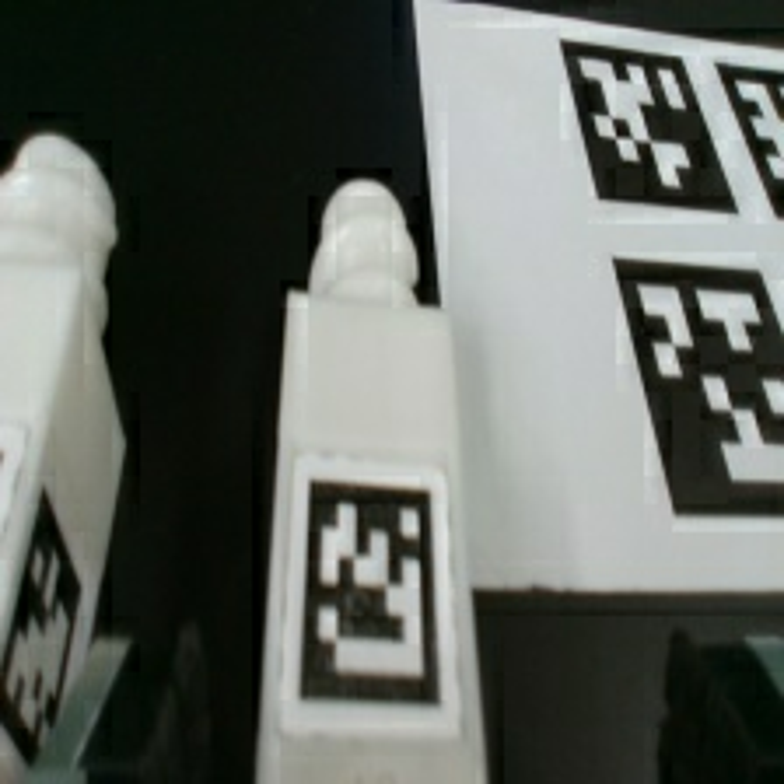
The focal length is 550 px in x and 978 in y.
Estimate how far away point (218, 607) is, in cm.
11.0
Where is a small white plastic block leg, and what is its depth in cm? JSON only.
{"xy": [372, 652], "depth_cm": 7.9}
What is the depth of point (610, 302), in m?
0.155
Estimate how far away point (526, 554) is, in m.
0.123
